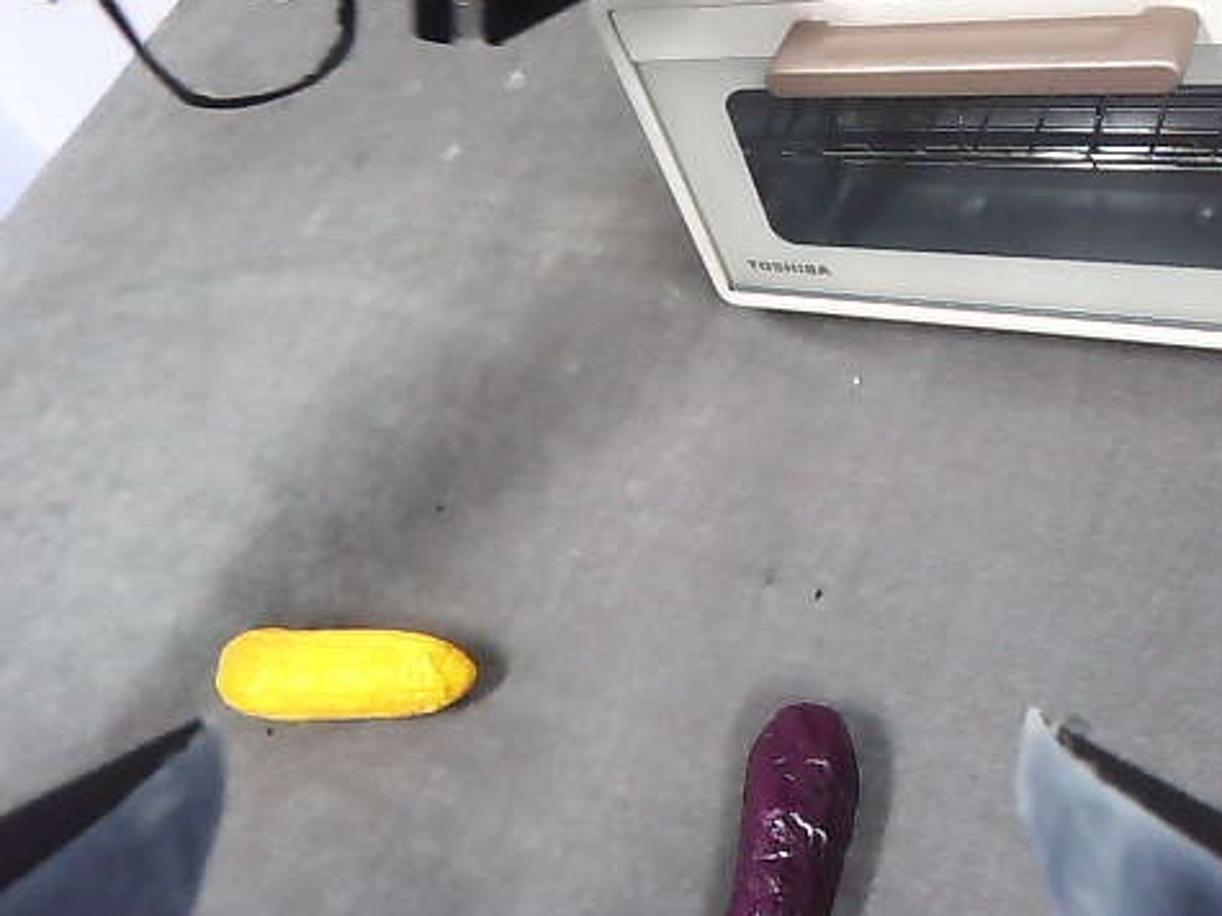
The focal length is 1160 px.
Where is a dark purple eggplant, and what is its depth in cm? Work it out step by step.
Pixel: (803, 765)
Endpoints: (730, 900), (827, 915)
Size in the image = √((827 - 730)² + (915 - 900)²) = 98 px
Real size ≈ 3.4 cm
Distance from the camera = focal length · real size / size in the image = 1160 · 3.4 / 98 = 40.2 cm
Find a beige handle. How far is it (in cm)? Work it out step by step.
Pixel: (1135, 52)
Endpoints: (777, 54), (1189, 51)
Size in the image = √((1189 - 777)² + (54 - 51)²) = 412 px
Real size ≈ 12.9 cm
Distance from the camera = focal length · real size / size in the image = 1160 · 12.9 / 412 = 36.3 cm
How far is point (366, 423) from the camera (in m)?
0.66
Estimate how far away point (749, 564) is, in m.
0.52
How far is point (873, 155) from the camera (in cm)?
45.9
